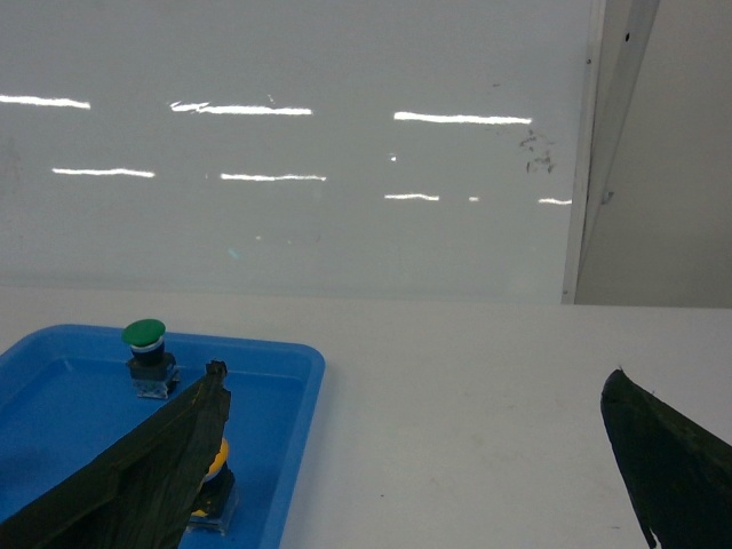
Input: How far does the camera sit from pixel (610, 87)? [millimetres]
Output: About 579 millimetres
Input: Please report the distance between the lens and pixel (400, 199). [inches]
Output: About 24.5 inches
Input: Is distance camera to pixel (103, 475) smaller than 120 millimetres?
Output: Yes
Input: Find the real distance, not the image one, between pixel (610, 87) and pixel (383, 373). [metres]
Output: About 0.458 metres
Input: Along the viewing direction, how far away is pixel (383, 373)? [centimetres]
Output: About 50.3 centimetres
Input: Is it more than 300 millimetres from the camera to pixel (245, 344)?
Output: Yes
